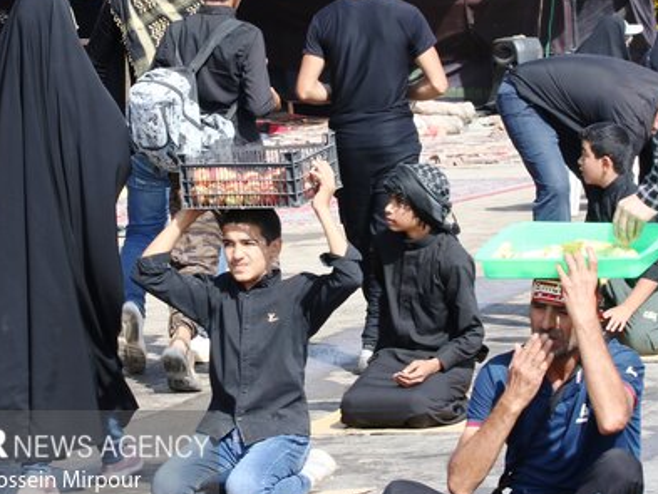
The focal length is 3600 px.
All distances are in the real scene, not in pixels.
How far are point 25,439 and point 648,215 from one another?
12.8 feet

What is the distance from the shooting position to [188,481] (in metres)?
11.6

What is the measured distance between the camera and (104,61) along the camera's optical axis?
51.9ft

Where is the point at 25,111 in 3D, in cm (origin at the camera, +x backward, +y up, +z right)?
(-1243, 47, -105)

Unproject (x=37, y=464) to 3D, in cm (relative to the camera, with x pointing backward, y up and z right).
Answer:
(-1246, -75, -101)

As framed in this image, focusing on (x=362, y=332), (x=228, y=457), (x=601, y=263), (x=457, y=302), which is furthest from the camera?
(x=362, y=332)

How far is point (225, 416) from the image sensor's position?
11943 millimetres

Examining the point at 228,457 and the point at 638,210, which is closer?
the point at 638,210

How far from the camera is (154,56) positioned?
1520 cm

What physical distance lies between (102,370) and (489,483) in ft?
5.07

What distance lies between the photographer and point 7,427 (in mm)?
12464

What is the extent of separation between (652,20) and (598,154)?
30744mm

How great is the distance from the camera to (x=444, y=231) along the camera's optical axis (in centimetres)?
1457

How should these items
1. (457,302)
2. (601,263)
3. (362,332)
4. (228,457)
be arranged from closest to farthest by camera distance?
(601,263) → (228,457) → (457,302) → (362,332)

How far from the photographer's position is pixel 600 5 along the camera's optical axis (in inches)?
1833

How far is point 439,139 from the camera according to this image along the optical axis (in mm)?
40247

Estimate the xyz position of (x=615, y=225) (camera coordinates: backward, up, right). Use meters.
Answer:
(-9.17, 0.06, 0.73)

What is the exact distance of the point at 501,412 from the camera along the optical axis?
915 centimetres

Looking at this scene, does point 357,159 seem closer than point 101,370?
No

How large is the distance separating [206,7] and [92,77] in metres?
2.53

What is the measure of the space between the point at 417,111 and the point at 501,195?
12951mm

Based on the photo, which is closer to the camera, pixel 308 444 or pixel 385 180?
pixel 308 444

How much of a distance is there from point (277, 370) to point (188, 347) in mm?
3427
